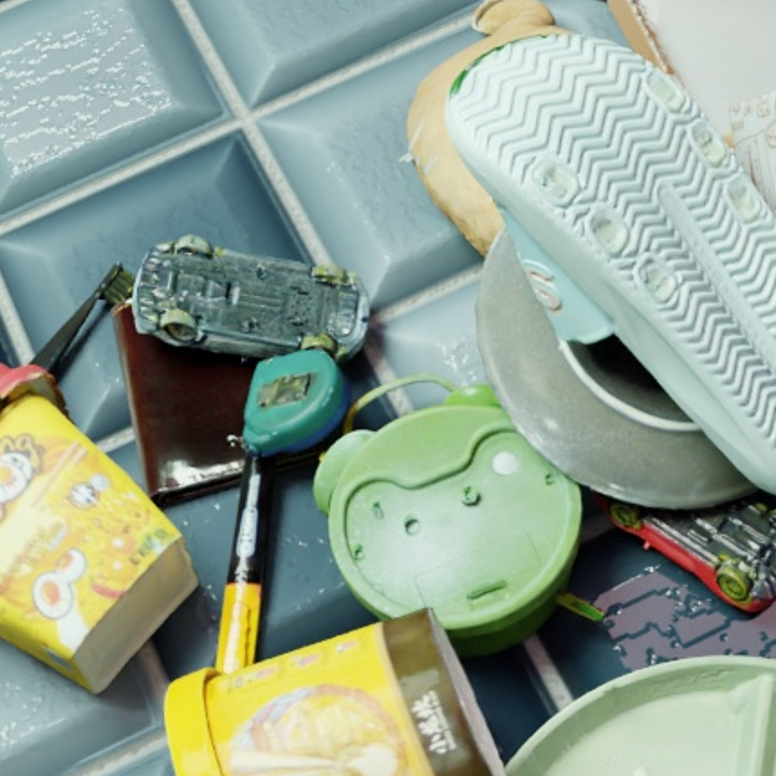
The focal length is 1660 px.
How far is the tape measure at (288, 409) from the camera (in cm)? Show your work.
Edge pixels: (298, 349), (297, 453)
Real size across the view ≈ 5.1 cm
Apparent size = √((298 - 297)² + (453 - 349)²) = 104 px
Depth = focal length · real size / apparent size = 1660 · 5.1 / 104 = 81.4 cm
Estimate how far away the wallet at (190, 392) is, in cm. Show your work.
Edge pixels: (125, 304), (165, 503)
Real size across the view ≈ 10.5 cm
Apparent size = √((165 - 125)² + (503 - 304)²) = 203 px
Depth = focal length · real size / apparent size = 1660 · 10.5 / 203 = 85.9 cm
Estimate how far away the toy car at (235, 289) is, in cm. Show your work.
Edge pixels: (134, 280), (367, 329)
Real size across the view ≈ 12.2 cm
Apparent size = √((367 - 134)² + (329 - 280)²) = 238 px
Depth = focal length · real size / apparent size = 1660 · 12.2 / 238 = 85.1 cm
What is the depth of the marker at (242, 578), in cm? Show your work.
Edge pixels: (259, 458), (234, 672)
Real size across the view ≈ 10.5 cm
Apparent size = √((259 - 234)² + (672 - 458)²) = 215 px
Depth = focal length · real size / apparent size = 1660 · 10.5 / 215 = 81.1 cm
